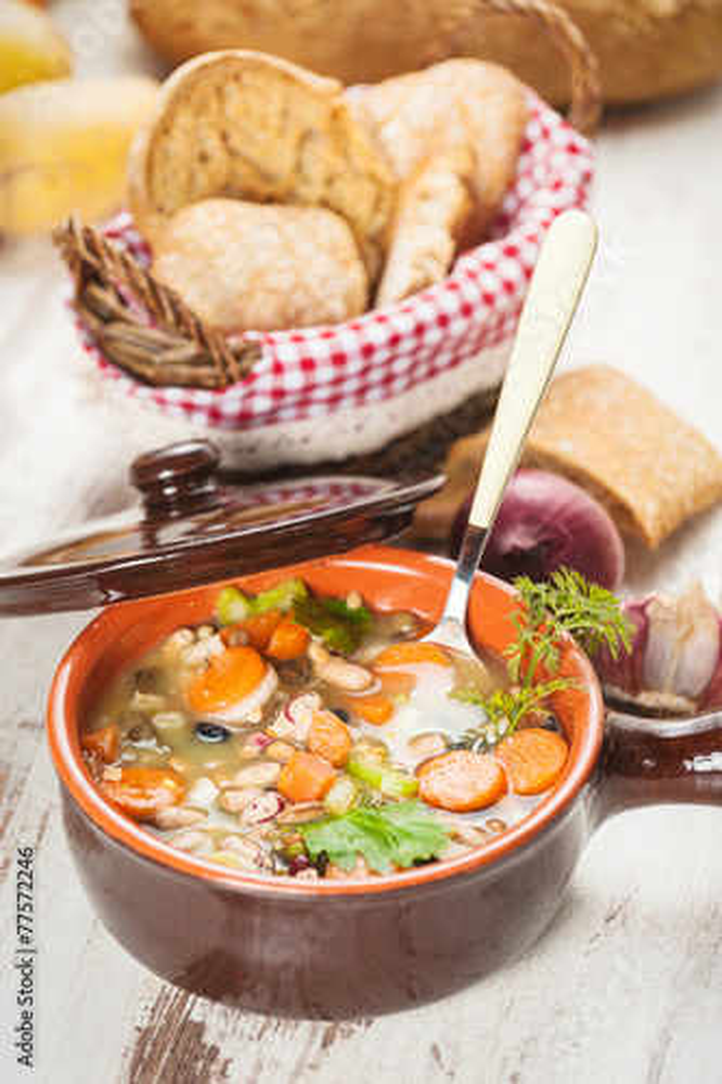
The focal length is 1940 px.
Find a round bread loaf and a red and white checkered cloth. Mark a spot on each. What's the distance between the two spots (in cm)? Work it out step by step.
Round bread loaf: pixel (259, 148), depth ≈ 76.0 cm
Red and white checkered cloth: pixel (402, 326), depth ≈ 70.7 cm
Difference in the image plane ≈ 9.3 cm
Depth difference = 76.0 - 70.7 = 5.3 cm
Total distance = sqrt(difference in the image plane^2 + depth difference^2) = sqrt(9.3^2 + 5.3^2) = 10.7 cm
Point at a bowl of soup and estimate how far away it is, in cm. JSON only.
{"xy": [334, 788], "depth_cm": 56.6}
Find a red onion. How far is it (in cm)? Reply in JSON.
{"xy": [549, 532], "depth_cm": 68.4}
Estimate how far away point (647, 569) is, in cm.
73.0
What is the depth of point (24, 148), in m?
0.882
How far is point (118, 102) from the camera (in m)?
0.904
